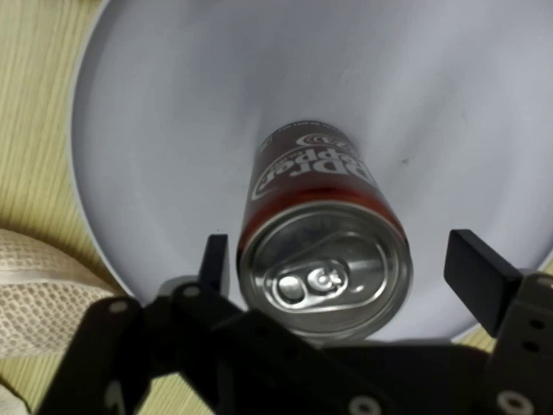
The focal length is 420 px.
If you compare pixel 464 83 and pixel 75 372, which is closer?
pixel 75 372

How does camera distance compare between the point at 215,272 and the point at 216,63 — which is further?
the point at 216,63

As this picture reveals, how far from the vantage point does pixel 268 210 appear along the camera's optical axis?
0.433 ft

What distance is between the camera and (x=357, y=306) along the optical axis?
0.14 meters

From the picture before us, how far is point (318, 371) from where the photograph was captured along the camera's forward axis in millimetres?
78

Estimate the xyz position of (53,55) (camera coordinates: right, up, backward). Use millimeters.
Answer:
(-112, 77, -206)

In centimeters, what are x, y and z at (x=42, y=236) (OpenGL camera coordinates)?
(-14.1, -1.8, -24.8)

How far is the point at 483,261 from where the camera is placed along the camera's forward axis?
13.6cm

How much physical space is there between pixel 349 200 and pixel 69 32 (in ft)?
0.55

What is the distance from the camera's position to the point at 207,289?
4.43 inches

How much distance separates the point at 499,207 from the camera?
0.24 m

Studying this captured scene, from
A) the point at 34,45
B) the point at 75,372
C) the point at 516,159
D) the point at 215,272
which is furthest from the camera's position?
the point at 516,159

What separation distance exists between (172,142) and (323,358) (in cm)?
16.7

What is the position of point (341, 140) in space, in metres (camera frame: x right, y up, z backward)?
(0.029, 0.030, -0.191)

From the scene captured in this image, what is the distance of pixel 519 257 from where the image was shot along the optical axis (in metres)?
0.24

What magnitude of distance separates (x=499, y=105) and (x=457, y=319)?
0.419 feet

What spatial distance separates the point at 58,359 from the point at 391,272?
25.6 cm

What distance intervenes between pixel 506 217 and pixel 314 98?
125 mm

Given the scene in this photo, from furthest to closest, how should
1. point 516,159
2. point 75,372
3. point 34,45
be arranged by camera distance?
point 516,159 > point 34,45 > point 75,372

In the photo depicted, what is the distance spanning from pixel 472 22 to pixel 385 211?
0.410 ft

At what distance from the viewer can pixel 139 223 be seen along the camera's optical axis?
0.775ft

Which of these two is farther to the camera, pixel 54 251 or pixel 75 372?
pixel 54 251

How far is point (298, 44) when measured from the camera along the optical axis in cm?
20.3
